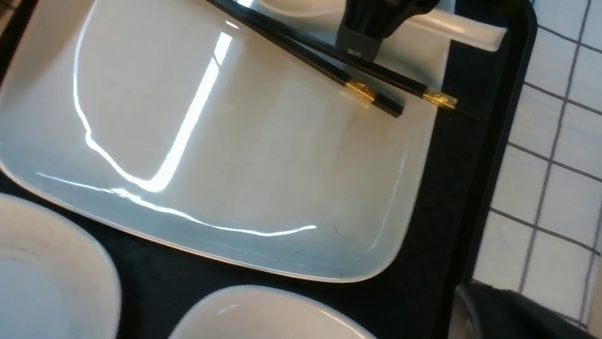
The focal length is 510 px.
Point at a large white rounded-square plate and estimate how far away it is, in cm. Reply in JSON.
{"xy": [168, 127], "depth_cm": 30.4}
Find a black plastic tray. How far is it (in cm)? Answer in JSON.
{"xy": [397, 302], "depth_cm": 29.6}
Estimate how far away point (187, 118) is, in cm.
30.6
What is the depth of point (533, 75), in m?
0.344
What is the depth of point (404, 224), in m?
0.287
